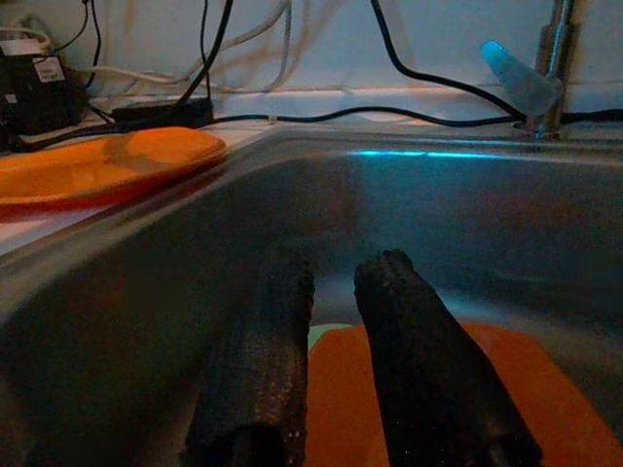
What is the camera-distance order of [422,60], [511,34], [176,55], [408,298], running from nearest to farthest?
1. [408,298]
2. [511,34]
3. [422,60]
4. [176,55]

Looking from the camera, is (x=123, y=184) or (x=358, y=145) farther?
(x=358, y=145)

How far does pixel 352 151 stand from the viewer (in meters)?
0.37

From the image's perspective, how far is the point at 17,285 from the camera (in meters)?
0.20

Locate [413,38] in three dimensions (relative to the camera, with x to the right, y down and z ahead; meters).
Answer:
(0.105, -0.193, 0.390)

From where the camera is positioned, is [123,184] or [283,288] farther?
[123,184]

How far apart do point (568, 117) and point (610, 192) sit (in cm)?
10.2

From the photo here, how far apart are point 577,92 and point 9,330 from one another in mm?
454

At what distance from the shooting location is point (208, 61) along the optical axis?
0.43 metres

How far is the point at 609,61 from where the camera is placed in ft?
1.10

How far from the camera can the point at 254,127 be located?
479 mm

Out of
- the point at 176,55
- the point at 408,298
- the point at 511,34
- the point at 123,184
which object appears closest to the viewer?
the point at 408,298

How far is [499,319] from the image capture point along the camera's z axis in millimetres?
349

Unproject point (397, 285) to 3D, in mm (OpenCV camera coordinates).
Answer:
(18, 12, 79)

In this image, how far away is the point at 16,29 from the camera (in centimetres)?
61.3

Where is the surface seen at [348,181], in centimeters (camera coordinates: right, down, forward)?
(3.7, -4.5, 37.3)

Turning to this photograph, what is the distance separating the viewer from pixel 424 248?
1.207 ft

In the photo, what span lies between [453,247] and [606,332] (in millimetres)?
139

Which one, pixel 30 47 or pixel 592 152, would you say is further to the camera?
pixel 30 47

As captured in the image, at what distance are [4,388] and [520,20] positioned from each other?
0.44 meters

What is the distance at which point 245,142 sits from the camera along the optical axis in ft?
1.39

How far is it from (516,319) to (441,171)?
5.87 inches

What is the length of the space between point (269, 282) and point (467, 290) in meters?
0.33
